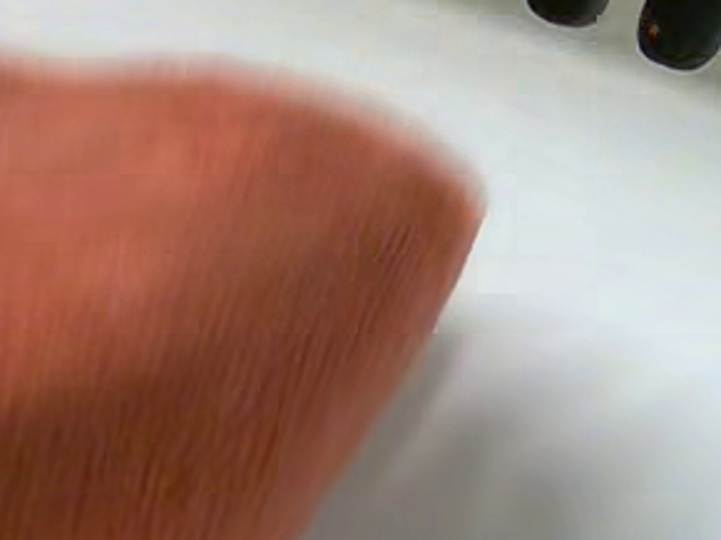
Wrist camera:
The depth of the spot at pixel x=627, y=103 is 57.2 cm.
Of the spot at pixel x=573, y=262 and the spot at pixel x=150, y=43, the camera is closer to the spot at pixel x=573, y=262.
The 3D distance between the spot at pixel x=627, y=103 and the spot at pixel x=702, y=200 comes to 13.1 cm.
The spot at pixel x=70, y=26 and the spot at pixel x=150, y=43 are 4.3 cm apart.
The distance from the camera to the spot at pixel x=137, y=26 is 52.3 cm.
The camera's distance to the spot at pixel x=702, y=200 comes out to 45.7 cm.
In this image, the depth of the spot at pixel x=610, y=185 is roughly 45.0 cm.
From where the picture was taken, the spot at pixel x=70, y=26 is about 49.9 cm away.
